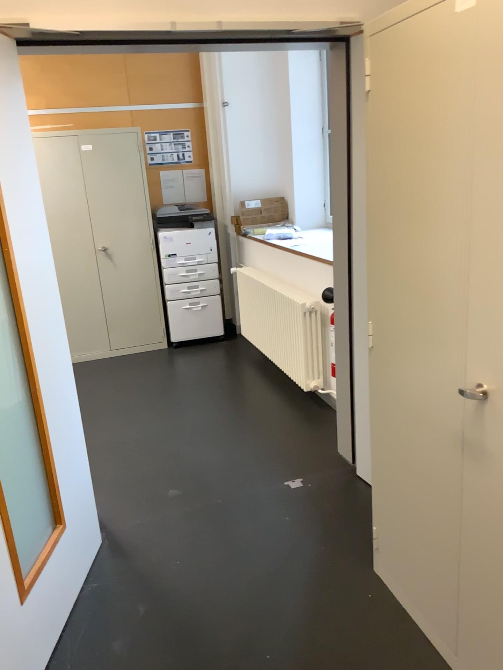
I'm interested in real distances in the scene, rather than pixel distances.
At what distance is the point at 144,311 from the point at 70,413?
9.38 feet

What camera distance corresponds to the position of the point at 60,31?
6.36 feet

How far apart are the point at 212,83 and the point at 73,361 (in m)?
2.67

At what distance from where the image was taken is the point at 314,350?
345 centimetres

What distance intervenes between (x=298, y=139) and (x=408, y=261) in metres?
3.52

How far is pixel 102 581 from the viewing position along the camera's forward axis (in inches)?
85.3

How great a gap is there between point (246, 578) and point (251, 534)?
0.27m

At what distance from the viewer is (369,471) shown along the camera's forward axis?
2084mm

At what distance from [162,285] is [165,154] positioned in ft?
3.66

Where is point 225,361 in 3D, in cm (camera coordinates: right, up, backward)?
(-21, -28, -456)

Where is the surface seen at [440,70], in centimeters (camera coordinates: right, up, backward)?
(45, 61, -132)

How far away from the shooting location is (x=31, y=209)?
1858 mm

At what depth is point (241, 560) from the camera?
2234 millimetres

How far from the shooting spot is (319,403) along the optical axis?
3.67 metres

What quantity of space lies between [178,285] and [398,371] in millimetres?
3370

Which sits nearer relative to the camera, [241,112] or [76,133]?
[76,133]

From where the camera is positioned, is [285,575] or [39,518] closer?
[39,518]

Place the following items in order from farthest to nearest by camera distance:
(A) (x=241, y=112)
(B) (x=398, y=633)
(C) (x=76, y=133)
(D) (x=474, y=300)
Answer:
(A) (x=241, y=112) → (C) (x=76, y=133) → (B) (x=398, y=633) → (D) (x=474, y=300)

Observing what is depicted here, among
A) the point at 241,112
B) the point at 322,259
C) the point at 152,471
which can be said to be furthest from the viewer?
the point at 241,112

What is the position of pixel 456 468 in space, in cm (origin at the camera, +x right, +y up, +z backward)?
(56, -38, -151)

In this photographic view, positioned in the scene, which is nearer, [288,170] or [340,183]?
[340,183]

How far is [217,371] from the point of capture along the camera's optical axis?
4344mm

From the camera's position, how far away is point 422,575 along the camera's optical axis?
1.77 m
